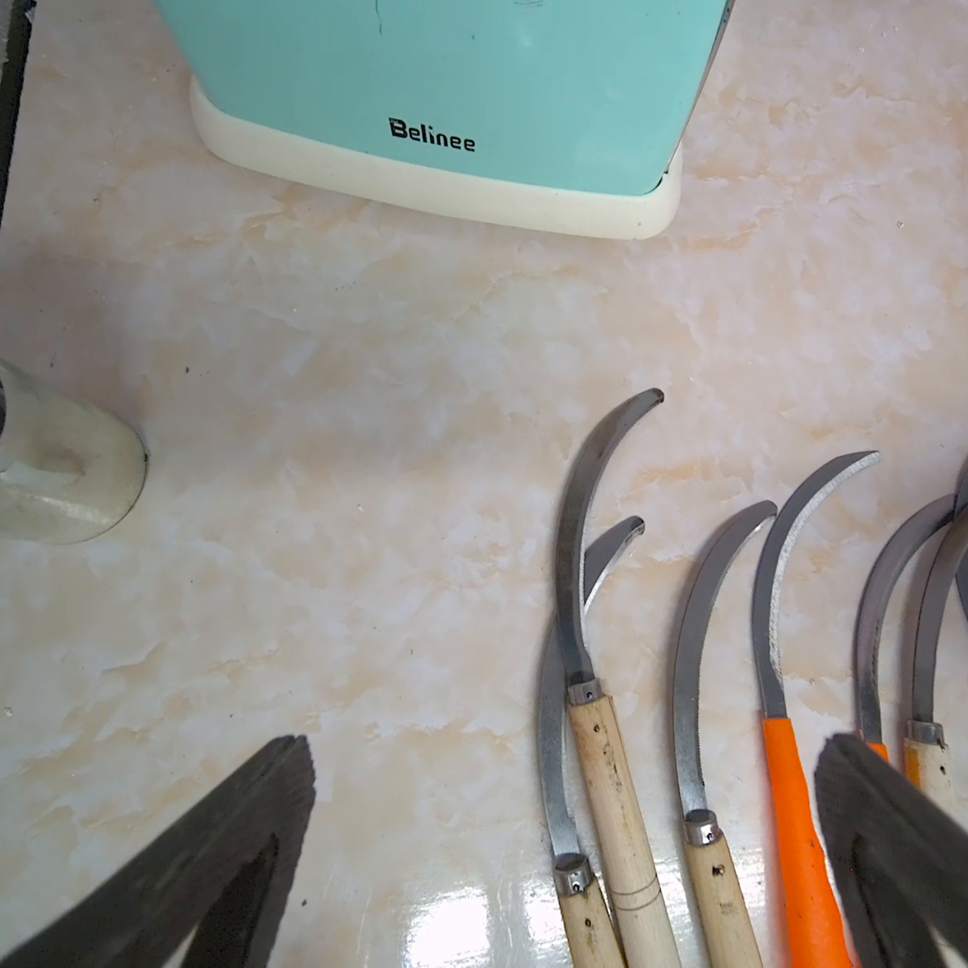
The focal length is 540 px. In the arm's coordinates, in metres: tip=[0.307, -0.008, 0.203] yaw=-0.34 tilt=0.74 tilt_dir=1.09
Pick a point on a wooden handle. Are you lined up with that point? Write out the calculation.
Wooden handle: at (597, 734)
Going straight down, the gripper lands at: (513, 670)
Gap right in the image ≈ 0.040 m
Gap up in the image ≈ -0.026 m
Image right, in the arm's axes = (cos(yaw), sin(yaw)) = (cos(-0.34), sin(-0.34)) = (0.943, -0.333)
Image up, in the arm's axes = (-sin(yaw), cos(yaw)) = (0.333, 0.943)
Move = gap right * image right + gap up * image up = 0.040 * (0.943, -0.333) + (-0.026) * (0.333, 0.943) = (0.029, -0.038) m
Target = tip + move = (0.307, -0.008) + (0.029, -0.038) = (0.336, -0.046) m
Distance to move = sqrt(0.029^2 + (-0.038)^2) = 0.048 m
Lined up (within 0.02 m)? 0.048 >= 0.02, so no
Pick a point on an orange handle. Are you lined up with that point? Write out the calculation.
Orange handle: at (786, 768)
Going straight down, the gripper lands at: (513, 670)
Gap right in the image ≈ 0.140 m
Gap up in the image ≈ -0.046 m
Image right, in the arm's axes = (cos(yaw), sin(yaw)) = (cos(-0.34), sin(-0.34)) = (0.943, -0.333)
Image up, in the arm's axes = (-sin(yaw), cos(yaw)) = (0.333, 0.943)
Move = gap right * image right + gap up * image up = 0.140 * (0.943, -0.333) + (-0.046) * (0.333, 0.943) = (0.117, -0.090) m
Target = tip + move = (0.307, -0.008) + (0.117, -0.090) = (0.424, -0.098) m
Distance to move = sqrt(0.117^2 + (-0.090)^2) = 0.148 m
Lined up (within 0.02 m)? 0.148 >= 0.02, so no
